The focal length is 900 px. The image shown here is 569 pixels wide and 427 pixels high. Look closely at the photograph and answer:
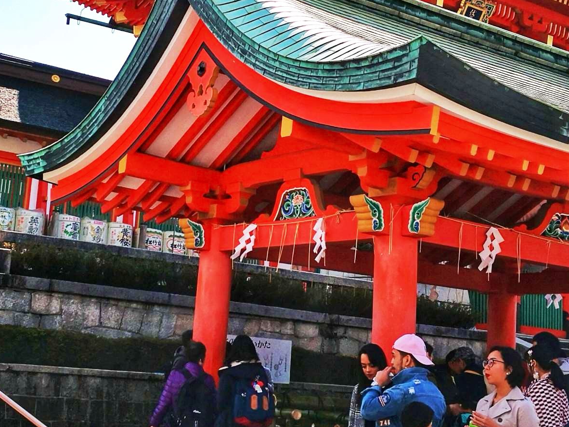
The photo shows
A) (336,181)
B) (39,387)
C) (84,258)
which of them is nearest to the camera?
(336,181)

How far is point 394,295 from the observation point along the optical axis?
24.4 feet

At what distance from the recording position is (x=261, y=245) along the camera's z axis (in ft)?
29.0

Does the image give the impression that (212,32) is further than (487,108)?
Yes

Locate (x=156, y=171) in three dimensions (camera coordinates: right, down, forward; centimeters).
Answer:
(-129, -43, 901)

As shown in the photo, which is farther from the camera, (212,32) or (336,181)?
(336,181)

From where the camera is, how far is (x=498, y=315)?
10.8 metres

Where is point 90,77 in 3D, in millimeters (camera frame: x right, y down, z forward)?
(-4577, -3191, 20731)

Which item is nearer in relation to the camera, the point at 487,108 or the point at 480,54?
the point at 487,108

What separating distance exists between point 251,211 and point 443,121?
3.75 meters

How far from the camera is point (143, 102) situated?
8.42 meters

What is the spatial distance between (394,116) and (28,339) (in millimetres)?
7159

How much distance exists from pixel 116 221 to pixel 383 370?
38.2 ft

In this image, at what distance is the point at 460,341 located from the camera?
16.6m

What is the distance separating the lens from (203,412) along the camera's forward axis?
865 centimetres

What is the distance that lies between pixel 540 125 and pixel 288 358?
24.5ft

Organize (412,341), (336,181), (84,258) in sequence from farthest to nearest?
(84,258) > (336,181) > (412,341)

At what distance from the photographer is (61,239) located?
13.5 meters

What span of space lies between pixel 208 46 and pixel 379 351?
3.05 meters

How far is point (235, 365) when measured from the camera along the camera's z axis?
320 inches

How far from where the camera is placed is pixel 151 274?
13.8 meters

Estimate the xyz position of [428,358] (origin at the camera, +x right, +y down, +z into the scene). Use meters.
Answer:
(0.90, 0.90, 5.82)

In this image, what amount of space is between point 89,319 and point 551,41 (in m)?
10.3
